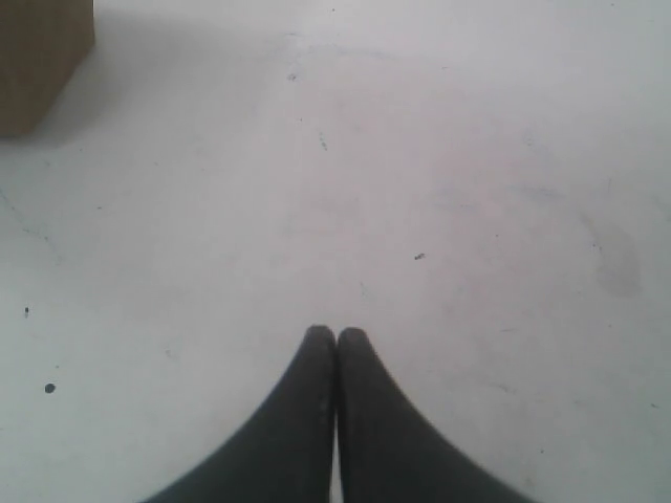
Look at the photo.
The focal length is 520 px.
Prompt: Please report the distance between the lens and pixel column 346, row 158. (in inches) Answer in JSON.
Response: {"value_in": 13.5}

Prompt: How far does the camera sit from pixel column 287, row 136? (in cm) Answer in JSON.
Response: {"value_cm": 34.6}

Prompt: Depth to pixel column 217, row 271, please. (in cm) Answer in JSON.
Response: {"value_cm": 28.1}

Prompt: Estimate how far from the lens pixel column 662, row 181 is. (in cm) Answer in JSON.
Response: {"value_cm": 37.4}

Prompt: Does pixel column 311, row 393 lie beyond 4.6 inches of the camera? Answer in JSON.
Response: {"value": false}

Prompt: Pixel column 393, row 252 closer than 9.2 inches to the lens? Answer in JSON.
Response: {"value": false}

